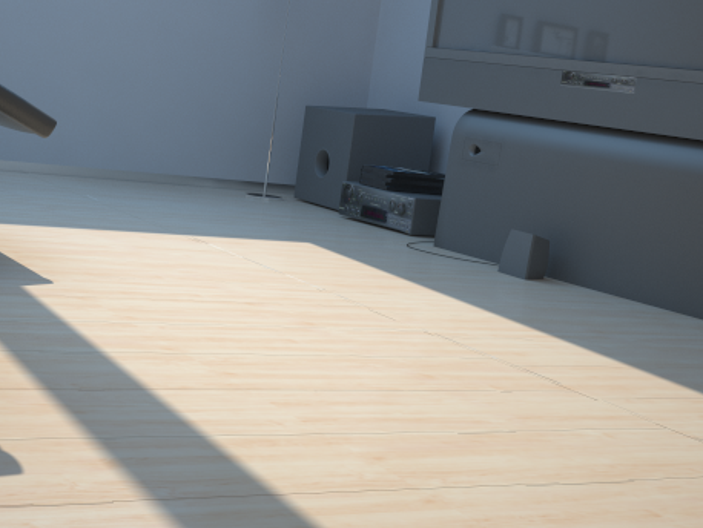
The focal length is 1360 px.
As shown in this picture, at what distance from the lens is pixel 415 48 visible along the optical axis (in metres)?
5.94

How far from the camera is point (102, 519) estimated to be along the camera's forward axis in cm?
157

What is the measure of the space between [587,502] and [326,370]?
71cm

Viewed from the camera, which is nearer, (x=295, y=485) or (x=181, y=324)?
(x=295, y=485)

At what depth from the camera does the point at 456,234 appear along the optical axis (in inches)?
185

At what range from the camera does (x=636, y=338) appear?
341cm

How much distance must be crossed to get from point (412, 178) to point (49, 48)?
156 cm

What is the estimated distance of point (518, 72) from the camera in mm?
4543

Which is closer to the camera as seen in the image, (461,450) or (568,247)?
(461,450)

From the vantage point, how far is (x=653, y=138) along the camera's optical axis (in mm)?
4121

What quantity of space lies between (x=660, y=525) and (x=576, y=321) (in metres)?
1.69

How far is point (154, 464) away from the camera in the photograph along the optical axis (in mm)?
1805

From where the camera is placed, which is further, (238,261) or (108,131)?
(108,131)

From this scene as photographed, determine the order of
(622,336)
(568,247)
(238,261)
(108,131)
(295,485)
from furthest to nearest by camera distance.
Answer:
(108,131), (568,247), (238,261), (622,336), (295,485)

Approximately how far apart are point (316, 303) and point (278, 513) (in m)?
1.59

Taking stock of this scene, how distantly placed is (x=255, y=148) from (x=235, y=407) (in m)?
3.89

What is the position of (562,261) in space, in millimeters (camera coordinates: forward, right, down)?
(4318, 655, -11)

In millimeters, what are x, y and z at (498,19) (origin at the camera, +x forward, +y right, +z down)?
(4645, 501, -837)

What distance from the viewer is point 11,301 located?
275 centimetres

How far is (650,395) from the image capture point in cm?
274

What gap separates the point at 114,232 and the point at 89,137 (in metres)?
1.66

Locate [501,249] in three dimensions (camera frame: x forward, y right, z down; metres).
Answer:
(4.53, 0.49, -0.05)

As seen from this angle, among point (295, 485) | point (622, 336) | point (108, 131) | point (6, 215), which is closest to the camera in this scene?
point (295, 485)
